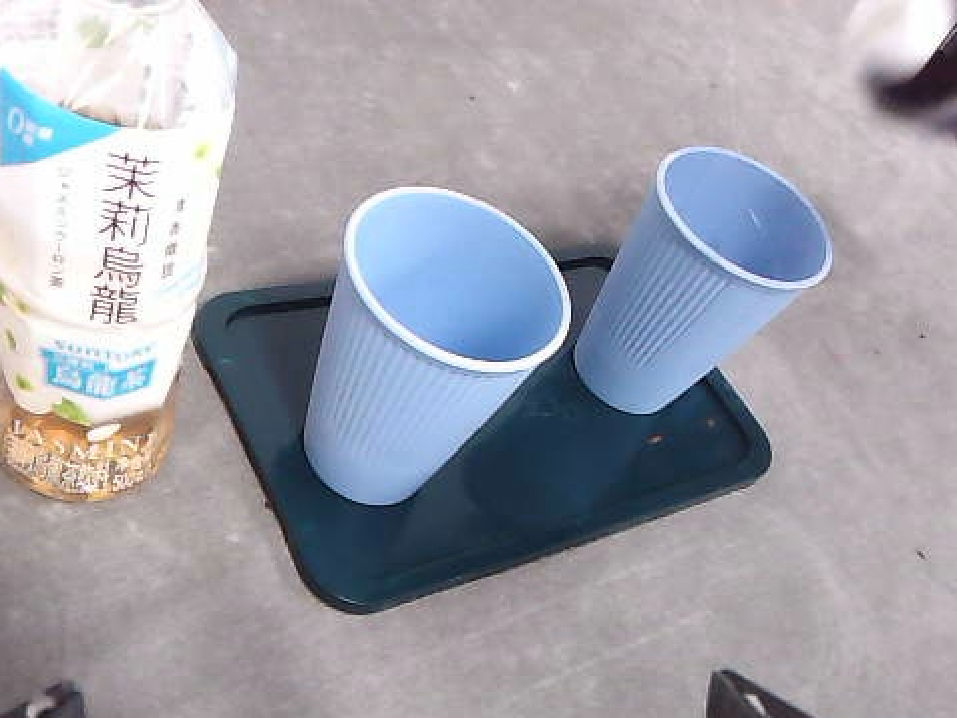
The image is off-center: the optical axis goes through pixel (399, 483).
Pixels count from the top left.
Relative to the gripper's fingertips, what are the x, y and z of the bottle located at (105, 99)? Camera axes x right, y down, z forward; units inches. Answer: (-2.7, -4.7, 3.6)
